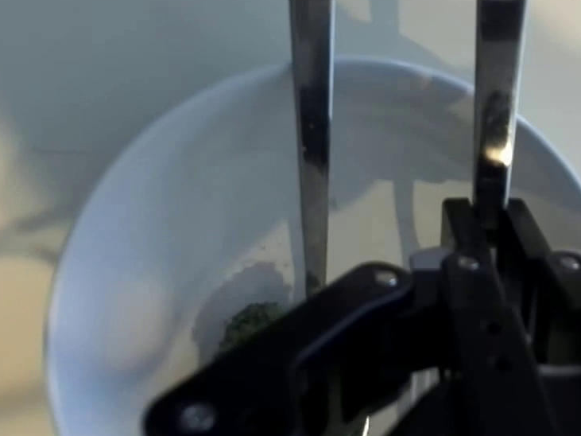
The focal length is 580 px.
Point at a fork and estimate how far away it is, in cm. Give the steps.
Location: (500, 53)
Endpoints: (476, 60), (521, 64)
Size in pixels = √((521 − 476)² + (64 − 60)²) = 45 px
Physical size ≈ 1.2 cm
Distance from the camera = focal length × physical size / size in pixels = 580 × 1.2 / 45 = 15.5 cm
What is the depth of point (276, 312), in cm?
22.1
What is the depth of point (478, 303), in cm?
10.5
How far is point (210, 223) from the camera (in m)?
0.214
